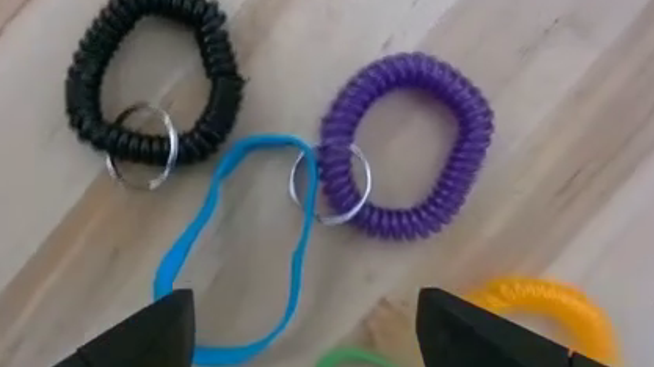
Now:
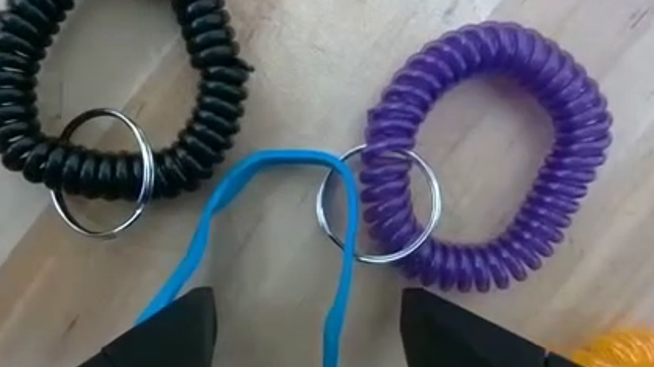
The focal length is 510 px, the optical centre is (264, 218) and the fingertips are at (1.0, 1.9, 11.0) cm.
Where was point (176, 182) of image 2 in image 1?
[192, 155]
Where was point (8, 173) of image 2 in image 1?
[80, 144]
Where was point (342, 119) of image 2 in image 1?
[310, 115]
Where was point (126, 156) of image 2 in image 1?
[159, 137]
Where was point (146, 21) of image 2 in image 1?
[176, 45]
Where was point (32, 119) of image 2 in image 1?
[98, 109]
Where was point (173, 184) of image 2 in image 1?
[190, 156]
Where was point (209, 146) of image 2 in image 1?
[215, 131]
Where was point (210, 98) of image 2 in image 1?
[218, 98]
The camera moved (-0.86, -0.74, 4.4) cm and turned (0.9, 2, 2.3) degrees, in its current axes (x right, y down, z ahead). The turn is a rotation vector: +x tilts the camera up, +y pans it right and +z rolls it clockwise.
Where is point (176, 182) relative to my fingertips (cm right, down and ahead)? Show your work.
In image 1: (192, 155)
Lens distortion: small
Without the rotation = (192, 155) rotated by (-0.9, -2, -2.3) degrees = (172, 166)
Disparity in y = 166 - 182 = -16 px
Pixels from centre = 166 - 218 = -52 px
Depth = (focal length * move down - pixels from centre * move ahead) / disparity = (510 * (-0.74) - (-52) * 4.4) / (-16) = (-377.4 - (-228.8)) / (-16) = -148.6 / (-16) = 9.3 cm
Right of the camera = (x - centre x) * depth / focal length = (176 - 264) * 9.3 / 510 = -1.6 cm
Down from the camera = (y - centre y) * depth / focal length = (182 - 218) * 9.3 / 510 = -0.7 cm
From the fingertips = (right, down, depth) - fingertips = (-1.6, -0.7, 9.3) - (1.0, 1.9, 11.0) = (-2.6, -2.6, -1.7) cm
Is that point where the fingertips would close? no
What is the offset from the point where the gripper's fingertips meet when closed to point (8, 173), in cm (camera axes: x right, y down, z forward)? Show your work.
In image 1: (80, 144)
Lens distortion: small
Without the rotation = (80, 144) rotated by (-0.9, -2, -2.3) degrees = (57, 159)
Disparity in x = 57 - 8 = 49 px
Pixels from centre = 57 - 264 = -207 px
Depth = (focal length * move right - pixels from centre * move ahead) / disparity = (510 * (-0.86) - (-207) * 4.4) / 49 = (-438.6 - (-910.8)) / 49 = 472.2 / 49 = 9.6 cm
Right of the camera = (x - centre x) * depth / focal length = (8 - 264) * 9.6 / 510 = -4.8 cm
Down from the camera = (y - centre y) * depth / focal length = (173 - 218) * 9.6 / 510 = -0.8 cm
From the fingertips = (right, down, depth) - fingertips = (-4.8, -0.8, 9.6) - (1.0, 1.9, 11.0) = (-5.8, -2.7, -1.4) cm
Is that point where the fingertips would close? no
